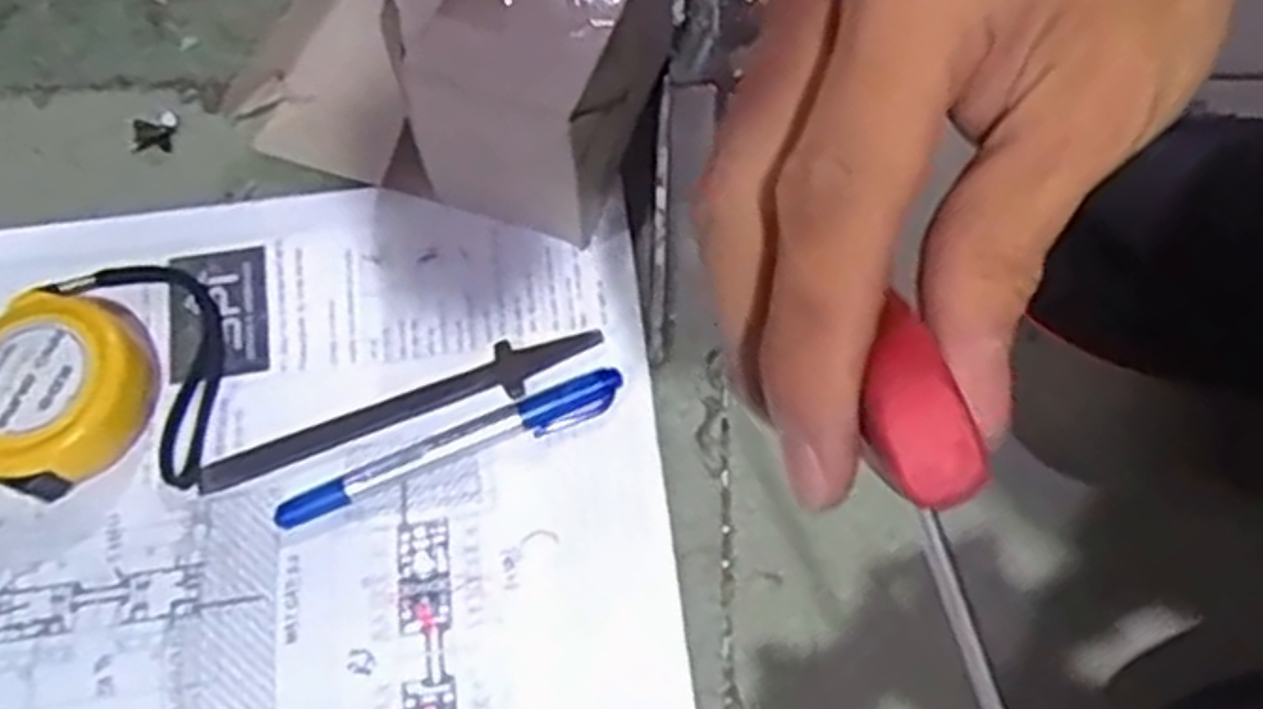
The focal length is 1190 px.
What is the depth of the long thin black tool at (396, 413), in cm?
45.4
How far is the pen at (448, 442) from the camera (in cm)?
43.7
